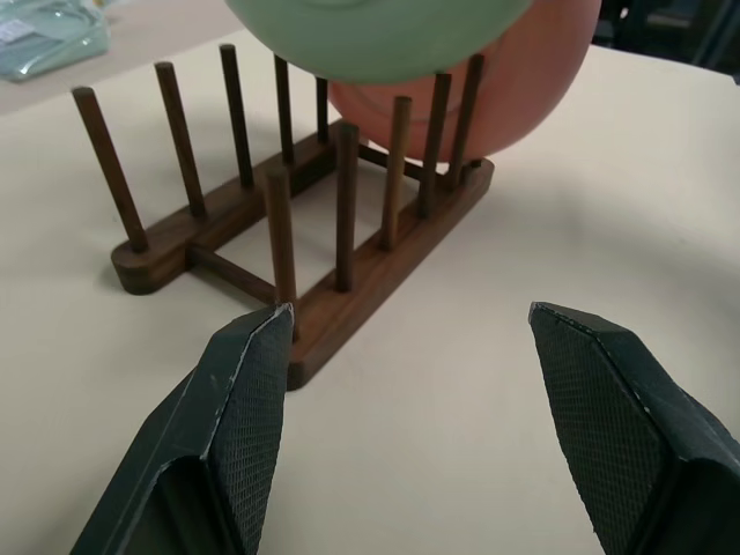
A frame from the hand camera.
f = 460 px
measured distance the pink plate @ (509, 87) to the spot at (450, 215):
7 cm.
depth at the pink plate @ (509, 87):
23 cm.
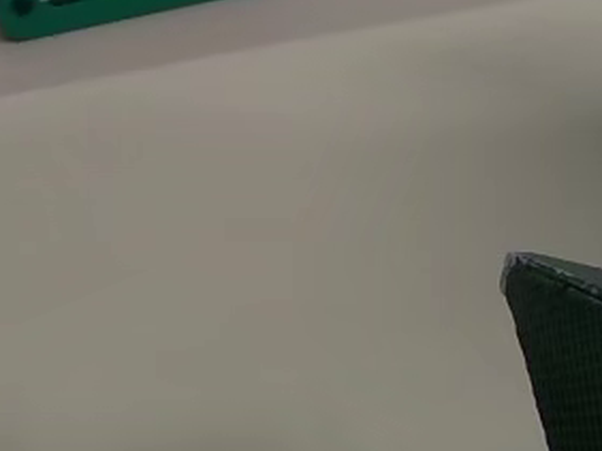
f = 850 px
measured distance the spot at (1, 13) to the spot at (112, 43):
6 cm.
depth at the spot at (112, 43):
39 cm.
